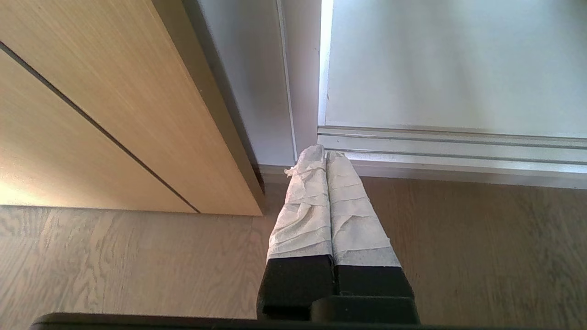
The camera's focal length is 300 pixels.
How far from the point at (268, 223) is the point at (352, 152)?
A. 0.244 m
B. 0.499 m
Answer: A
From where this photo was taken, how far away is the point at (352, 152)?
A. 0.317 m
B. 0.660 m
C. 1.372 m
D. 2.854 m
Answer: B
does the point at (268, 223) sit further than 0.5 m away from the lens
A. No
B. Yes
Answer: B
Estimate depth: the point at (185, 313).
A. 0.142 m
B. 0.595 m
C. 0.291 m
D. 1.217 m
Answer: B
